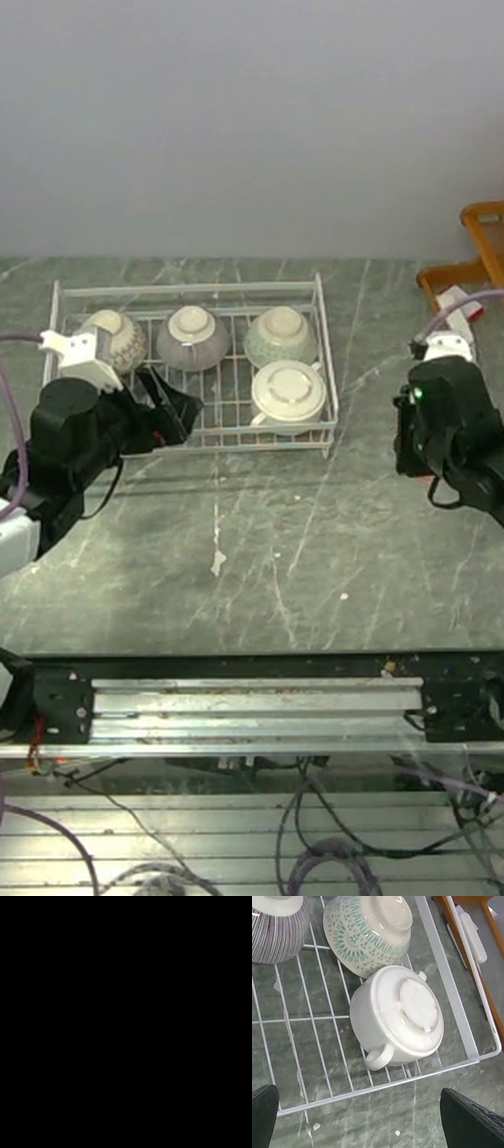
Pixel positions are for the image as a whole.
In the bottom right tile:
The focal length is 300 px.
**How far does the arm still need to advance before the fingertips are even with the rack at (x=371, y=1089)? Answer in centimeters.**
9.6 centimeters

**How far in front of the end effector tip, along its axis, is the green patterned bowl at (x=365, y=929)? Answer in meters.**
0.226 meters

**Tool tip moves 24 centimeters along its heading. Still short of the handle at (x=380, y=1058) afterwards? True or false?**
false

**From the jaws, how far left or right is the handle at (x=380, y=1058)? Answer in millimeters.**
right 15 millimeters

